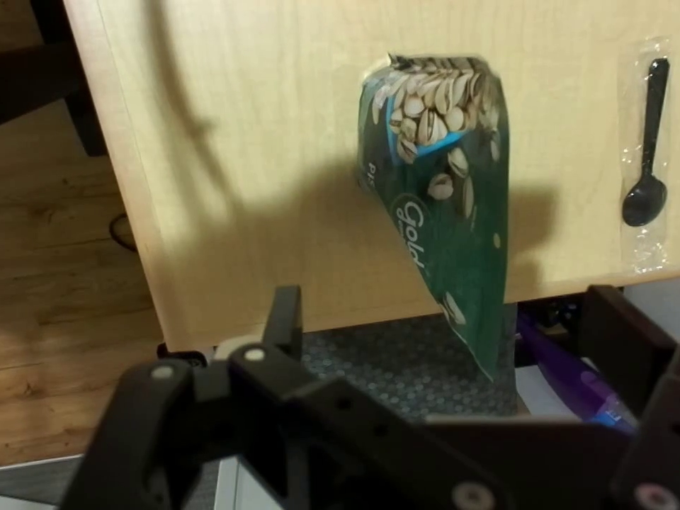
the spot at column 591, row 475 or the spot at column 285, row 83 farther away:
The spot at column 285, row 83
the table at column 289, row 105 distance to camera:
0.4 meters
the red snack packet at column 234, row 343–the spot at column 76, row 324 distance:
Not in this picture
